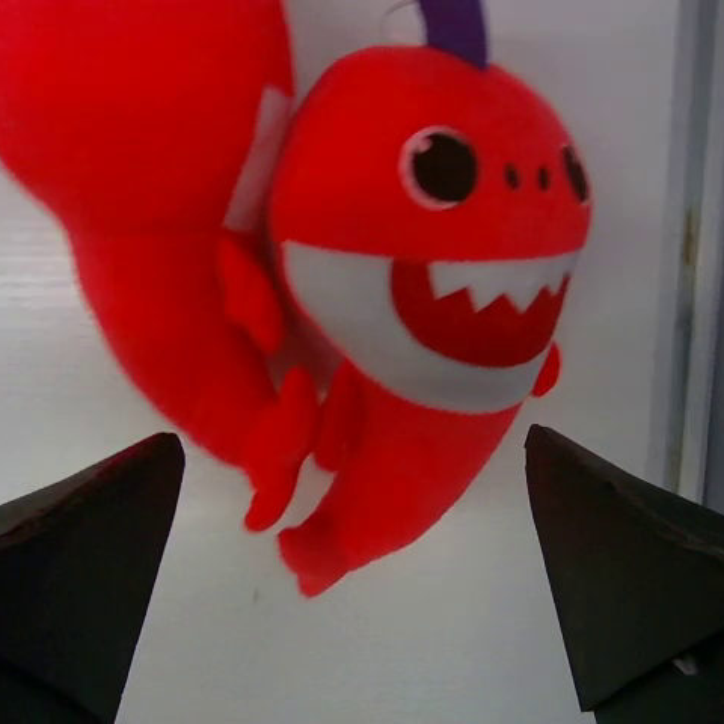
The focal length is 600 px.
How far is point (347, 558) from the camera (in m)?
0.244
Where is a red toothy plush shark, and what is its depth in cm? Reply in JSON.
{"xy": [432, 207], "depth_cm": 18.0}
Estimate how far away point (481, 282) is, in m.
0.187
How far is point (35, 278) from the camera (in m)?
0.272
